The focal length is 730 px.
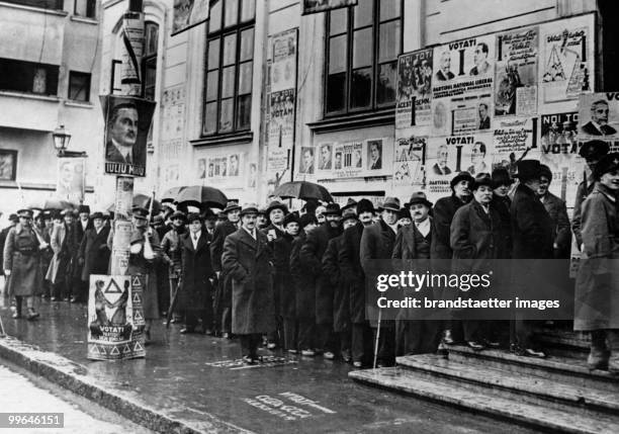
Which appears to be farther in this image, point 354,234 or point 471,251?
point 354,234

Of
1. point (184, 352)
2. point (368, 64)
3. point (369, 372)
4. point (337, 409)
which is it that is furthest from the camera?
point (368, 64)

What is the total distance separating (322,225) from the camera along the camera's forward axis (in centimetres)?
918

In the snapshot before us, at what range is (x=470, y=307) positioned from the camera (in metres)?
7.28

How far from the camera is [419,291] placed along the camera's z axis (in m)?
8.02

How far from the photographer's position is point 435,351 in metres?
8.02

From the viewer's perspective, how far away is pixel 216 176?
15.5m

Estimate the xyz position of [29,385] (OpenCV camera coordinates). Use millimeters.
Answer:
(-2946, 1779, 7680)

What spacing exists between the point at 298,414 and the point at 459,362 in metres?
2.05

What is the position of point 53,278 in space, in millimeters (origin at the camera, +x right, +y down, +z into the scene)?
(-5457, 1313, 15516)

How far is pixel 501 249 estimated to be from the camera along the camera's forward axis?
729cm

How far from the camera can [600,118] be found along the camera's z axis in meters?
7.67

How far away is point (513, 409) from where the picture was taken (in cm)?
596

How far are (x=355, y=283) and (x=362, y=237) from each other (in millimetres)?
581

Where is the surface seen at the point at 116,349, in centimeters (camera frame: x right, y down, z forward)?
(-222, 152, 838)

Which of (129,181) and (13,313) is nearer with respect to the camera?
(129,181)

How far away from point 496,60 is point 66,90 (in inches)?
836

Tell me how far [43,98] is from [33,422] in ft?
74.4

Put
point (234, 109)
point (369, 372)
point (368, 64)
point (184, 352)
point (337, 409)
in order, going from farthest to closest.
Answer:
1. point (234, 109)
2. point (368, 64)
3. point (184, 352)
4. point (369, 372)
5. point (337, 409)

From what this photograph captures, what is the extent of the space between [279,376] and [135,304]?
2.41 m

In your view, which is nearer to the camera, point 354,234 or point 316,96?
point 354,234

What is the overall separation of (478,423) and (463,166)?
4806mm

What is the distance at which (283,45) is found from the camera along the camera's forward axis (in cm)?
1380
